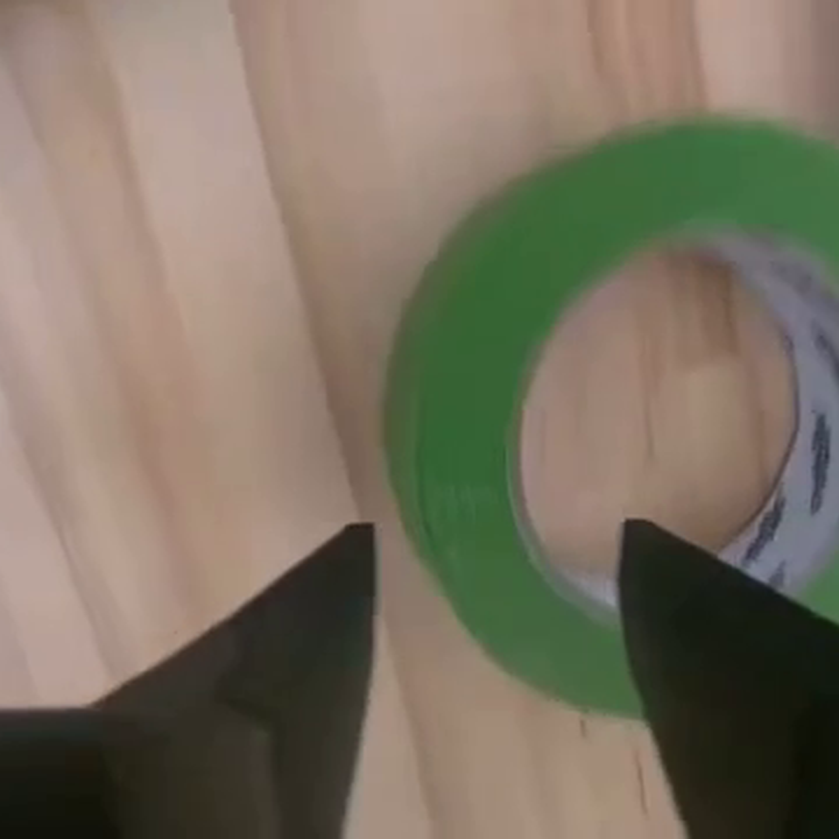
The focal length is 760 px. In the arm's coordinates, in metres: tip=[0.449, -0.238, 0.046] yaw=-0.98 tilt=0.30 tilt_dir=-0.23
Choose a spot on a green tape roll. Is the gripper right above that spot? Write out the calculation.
Green tape roll: at (721, 185)
Spot straight below the gripper: (453, 501)
Offset right in the picture ≈ 0.049 m
Offset up in the picture ≈ 0.057 m
Picture right, in the arm's axes = (cos(yaw), sin(yaw)) = (cos(-0.98), sin(-0.98)) = (0.557, -0.830)
Picture up, in the arm's axes = (-sin(yaw), cos(yaw)) = (0.830, 0.557)
Move = offset right * picture right + offset up * picture up = 0.049 * (0.557, -0.830) + 0.057 * (0.830, 0.557) = (0.075, -0.009) m
Target = tip + move = (0.449, -0.238) + (0.075, -0.009) = (0.524, -0.247) m
Length of the move = sqrt(0.075^2 + (-0.009)^2) = 0.076 m
Lined up (within 0.02 m)? 0.076 >= 0.02, so no
